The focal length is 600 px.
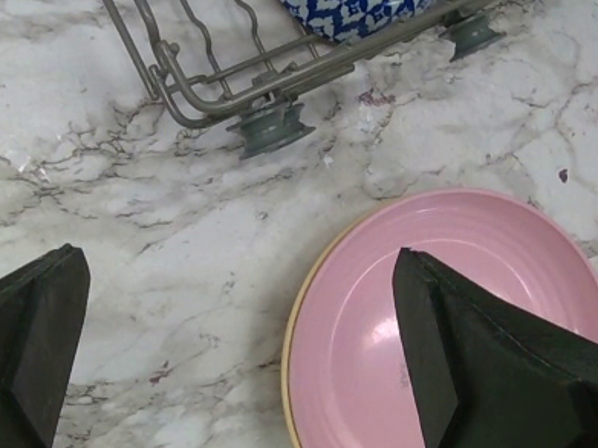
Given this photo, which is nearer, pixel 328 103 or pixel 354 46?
pixel 354 46

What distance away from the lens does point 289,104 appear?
0.252 meters

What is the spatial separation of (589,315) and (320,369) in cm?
16.8

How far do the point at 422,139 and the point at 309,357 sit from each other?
0.152 metres

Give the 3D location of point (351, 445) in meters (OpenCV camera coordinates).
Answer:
(0.028, 0.122, 0.340)

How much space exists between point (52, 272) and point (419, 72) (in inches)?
12.03

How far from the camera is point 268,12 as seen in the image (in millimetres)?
347

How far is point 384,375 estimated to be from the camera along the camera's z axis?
35.3cm

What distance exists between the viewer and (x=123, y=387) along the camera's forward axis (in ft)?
1.039

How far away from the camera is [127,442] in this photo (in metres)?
0.317

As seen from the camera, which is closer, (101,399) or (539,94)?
(101,399)

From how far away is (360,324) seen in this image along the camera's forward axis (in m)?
0.351

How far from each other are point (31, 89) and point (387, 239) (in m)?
0.211

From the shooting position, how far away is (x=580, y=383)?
7.1 centimetres

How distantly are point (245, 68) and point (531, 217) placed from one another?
18.7 cm

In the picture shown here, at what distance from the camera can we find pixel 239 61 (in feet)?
1.118

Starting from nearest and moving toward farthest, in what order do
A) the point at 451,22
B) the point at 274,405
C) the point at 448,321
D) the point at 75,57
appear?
the point at 448,321, the point at 451,22, the point at 75,57, the point at 274,405

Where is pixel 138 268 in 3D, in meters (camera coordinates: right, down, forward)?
(-0.087, 0.024, 0.320)

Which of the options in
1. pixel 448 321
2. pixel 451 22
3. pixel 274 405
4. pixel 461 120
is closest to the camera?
pixel 448 321

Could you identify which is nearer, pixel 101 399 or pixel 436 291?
pixel 436 291

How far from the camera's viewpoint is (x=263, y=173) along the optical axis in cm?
34.4

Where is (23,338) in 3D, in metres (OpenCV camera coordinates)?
(-0.051, 0.021, 0.110)
